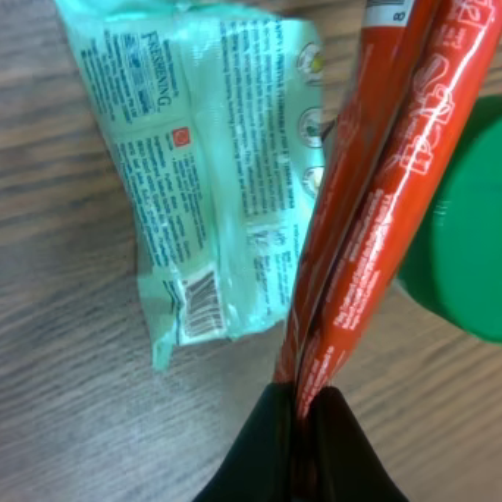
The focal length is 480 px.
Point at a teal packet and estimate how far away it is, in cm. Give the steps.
Position in the image: (201, 68)
Opposite edges: (117, 168), (320, 112)
Apparent size = sqrt((320 - 117)^2 + (168 - 112)^2) = 211 px
Actual size ≈ 6.4 cm
Distance from the camera = focal length * actual size / apparent size = 480 * 6.4 / 211 = 14.6 cm
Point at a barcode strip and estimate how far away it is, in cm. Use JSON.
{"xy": [204, 313], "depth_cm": 16.8}
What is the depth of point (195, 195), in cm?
15.0
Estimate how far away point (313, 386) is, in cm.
8.1
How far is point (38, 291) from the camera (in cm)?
16.1
